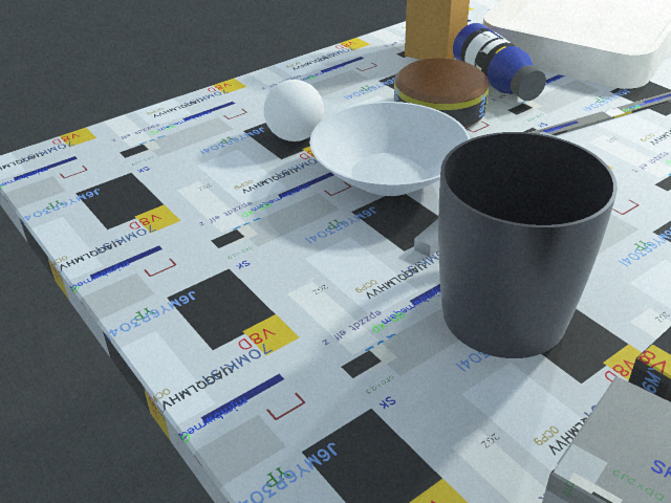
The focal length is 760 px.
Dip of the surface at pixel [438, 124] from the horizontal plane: 49°
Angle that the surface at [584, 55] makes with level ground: 90°
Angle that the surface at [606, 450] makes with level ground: 0°
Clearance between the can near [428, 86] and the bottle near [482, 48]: 15 mm
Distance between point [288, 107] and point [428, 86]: 130 mm
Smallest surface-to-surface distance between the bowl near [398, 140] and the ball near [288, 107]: 16 mm
